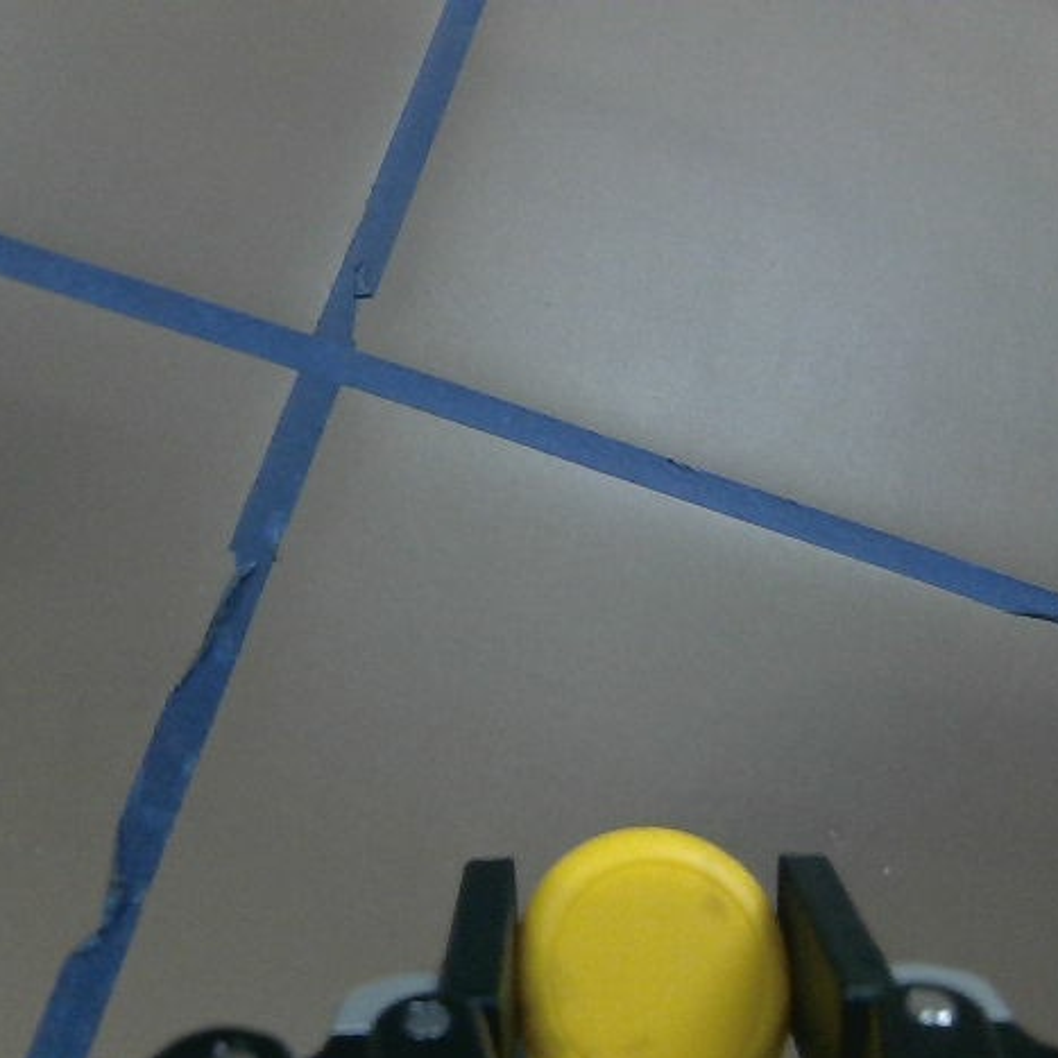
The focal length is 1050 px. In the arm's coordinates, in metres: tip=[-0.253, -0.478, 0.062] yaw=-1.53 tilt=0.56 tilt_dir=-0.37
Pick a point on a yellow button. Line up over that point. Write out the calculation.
Yellow button: at (655, 975)
Where the gripper would land: (644, 923)
Gap right in the picture ≈ -0.005 m
Gap up in the picture ≈ -0.008 m
Picture right, in the arm's axes = (cos(yaw), sin(yaw)) = (cos(-1.53), sin(-1.53)) = (0.041, -0.999)
Picture up, in the arm's axes = (-sin(yaw), cos(yaw)) = (0.999, 0.041)
Move = gap right × picture right + gap up × picture up = -0.005 × (0.041, -0.999) + (-0.008) × (0.999, 0.041) = (-0.008, 0.005) m
Target = tip + move = (-0.253, -0.478) + (-0.008, 0.005) = (-0.261, -0.473) m
Length of the move = √((-0.008)² + 0.005²) = 0.009 m
Lined up before the move (within 0.02 m)? 0.009 < 0.02, so yes
